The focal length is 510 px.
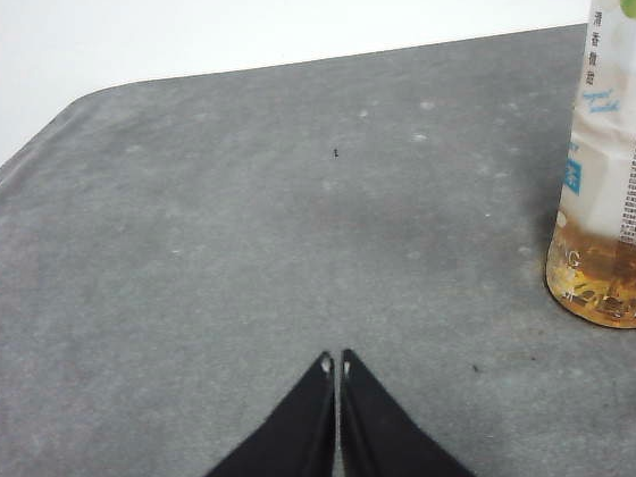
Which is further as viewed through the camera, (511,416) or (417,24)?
(417,24)

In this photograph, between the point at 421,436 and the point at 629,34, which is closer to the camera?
the point at 421,436

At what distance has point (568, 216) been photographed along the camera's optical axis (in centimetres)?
23.9

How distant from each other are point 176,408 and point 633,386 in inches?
8.31

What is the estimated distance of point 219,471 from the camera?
0.075 metres

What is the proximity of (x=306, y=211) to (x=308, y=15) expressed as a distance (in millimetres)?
363

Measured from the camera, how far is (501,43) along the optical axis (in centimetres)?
62.9

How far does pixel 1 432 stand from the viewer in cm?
26.0

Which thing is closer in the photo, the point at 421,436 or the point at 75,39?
the point at 421,436

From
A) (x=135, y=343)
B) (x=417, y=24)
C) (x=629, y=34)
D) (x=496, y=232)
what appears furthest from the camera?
(x=417, y=24)

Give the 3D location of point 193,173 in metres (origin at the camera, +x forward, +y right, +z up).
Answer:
(0.461, -0.110, 0.058)

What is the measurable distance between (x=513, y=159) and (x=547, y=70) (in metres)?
0.196

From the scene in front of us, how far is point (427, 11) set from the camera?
0.636 metres

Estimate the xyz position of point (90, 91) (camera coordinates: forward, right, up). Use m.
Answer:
(0.697, -0.300, 0.194)

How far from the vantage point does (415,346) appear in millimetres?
262

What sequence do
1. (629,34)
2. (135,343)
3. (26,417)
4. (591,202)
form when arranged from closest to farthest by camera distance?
(629,34)
(591,202)
(26,417)
(135,343)

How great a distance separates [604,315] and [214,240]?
24.9 cm

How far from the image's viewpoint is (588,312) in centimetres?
24.3

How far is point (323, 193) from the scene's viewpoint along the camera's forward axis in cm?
40.0

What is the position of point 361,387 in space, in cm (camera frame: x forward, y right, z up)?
(10.0, 0.9, -2.9)

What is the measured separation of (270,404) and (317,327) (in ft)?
0.172

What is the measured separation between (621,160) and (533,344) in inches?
3.93

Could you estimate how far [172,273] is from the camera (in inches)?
13.62
